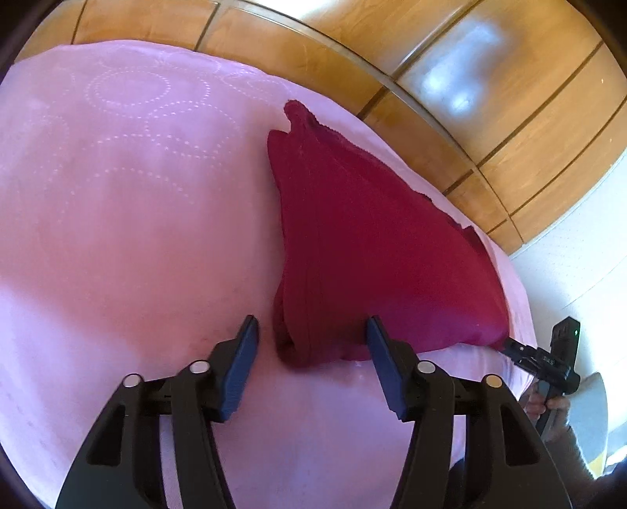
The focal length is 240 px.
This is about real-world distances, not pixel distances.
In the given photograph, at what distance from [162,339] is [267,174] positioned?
0.503 ft

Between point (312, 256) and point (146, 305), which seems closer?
point (146, 305)

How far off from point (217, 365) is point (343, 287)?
0.08 metres

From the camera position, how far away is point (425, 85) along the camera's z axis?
385 mm

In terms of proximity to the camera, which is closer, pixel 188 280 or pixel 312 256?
pixel 188 280

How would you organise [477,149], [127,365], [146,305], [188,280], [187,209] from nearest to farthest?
[127,365]
[146,305]
[188,280]
[187,209]
[477,149]

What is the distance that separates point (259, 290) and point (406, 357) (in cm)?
8.5

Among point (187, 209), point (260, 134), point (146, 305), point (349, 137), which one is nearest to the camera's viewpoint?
point (146, 305)

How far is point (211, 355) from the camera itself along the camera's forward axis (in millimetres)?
82

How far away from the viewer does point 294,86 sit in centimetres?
35.4

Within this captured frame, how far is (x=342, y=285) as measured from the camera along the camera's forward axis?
0.13m

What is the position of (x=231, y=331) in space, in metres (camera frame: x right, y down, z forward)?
(-0.041, 0.035, 0.110)

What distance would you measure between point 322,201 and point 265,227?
4.2 cm

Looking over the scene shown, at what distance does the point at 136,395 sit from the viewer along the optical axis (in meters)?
0.05

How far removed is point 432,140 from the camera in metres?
0.50

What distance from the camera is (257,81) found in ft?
0.96

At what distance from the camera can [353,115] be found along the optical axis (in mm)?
429

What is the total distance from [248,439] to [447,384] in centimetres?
8.5

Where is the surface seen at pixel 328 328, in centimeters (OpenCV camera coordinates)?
(0.7, 3.4, 11.8)

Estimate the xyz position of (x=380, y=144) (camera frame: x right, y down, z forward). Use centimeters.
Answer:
(13.9, -24.6, 45.9)

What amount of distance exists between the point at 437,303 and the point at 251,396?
0.15m

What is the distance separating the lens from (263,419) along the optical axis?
0.306ft

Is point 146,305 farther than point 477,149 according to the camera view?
No
